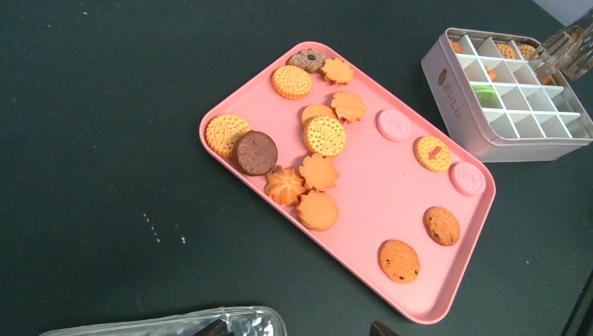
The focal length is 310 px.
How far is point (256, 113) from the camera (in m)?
0.34
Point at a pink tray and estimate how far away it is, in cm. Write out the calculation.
Position in the image: (386, 192)
Endpoints: (250, 80), (468, 260)
Size in the image = √((468 - 250)² + (260 - 80)²) = 283 px
Actual size ≈ 30.6 cm
Distance from the camera = focal length · actual size / size in the image = 310 · 30.6 / 283 = 33.5 cm
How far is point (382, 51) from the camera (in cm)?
44.4
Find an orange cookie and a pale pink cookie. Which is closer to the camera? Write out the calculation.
Orange cookie: pixel (317, 208), depth ≈ 29.1 cm
Pale pink cookie: pixel (468, 180), depth ≈ 36.4 cm
Depths: 29.1 < 36.4
Closer to the camera: orange cookie
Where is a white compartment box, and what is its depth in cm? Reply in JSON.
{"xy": [530, 125], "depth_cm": 39.1}
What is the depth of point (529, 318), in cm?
31.3
